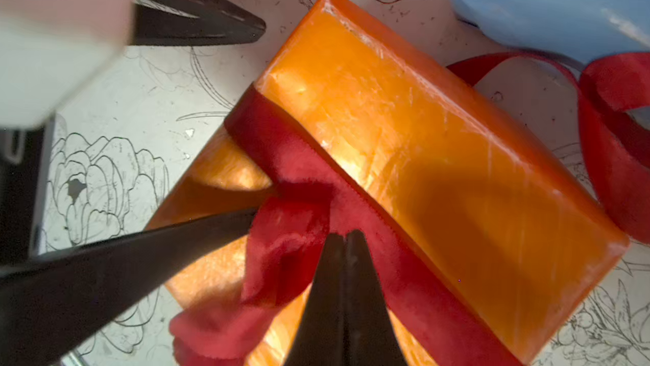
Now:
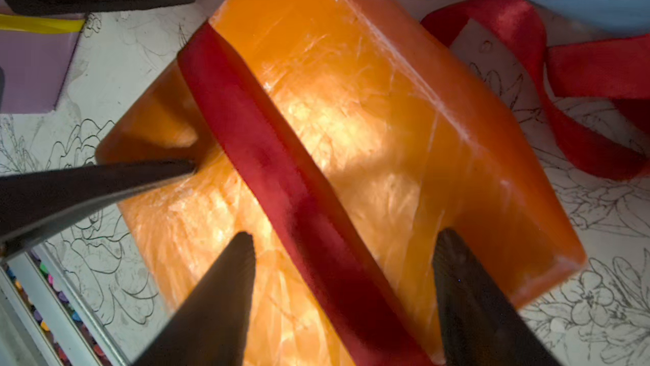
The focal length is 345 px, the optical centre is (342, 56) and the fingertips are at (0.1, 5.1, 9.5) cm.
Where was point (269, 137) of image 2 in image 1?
[330, 181]
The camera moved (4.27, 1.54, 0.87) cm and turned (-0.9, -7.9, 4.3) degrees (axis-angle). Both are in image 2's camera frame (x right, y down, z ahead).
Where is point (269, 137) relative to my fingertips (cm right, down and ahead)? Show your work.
In image 1: (330, 181)
Lens distortion: small
Without the rotation = (330, 181) rotated by (0.9, 7.9, -4.3) degrees = (387, 174)
Shift in x = 387 − 269 = 118 px
Pixels from centre = 387 − 342 = 45 px
Depth = (focal length × move right − pixels from centre × move ahead) / shift = (345 × 4.27 − 45 × 0.87) / 118 = (1473.15 − 39.15) / 118 = 1434 / 118 = 12.2 cm
Right of the camera = (x − centre x) × depth / focal length = (269 − 342) × 12.2 / 345 = -2.6 cm
Down from the camera = (y − centre y) × depth / focal length = (137 − 56) × 12.2 / 345 = 2.9 cm
Offset = (right, down, depth) − fingertips = (-2.6, 2.9, 12.2) − (0.1, 5.1, 9.5) = (-2.7, -2.2, 2.7) cm
Would the fingertips close on that exact spot? no
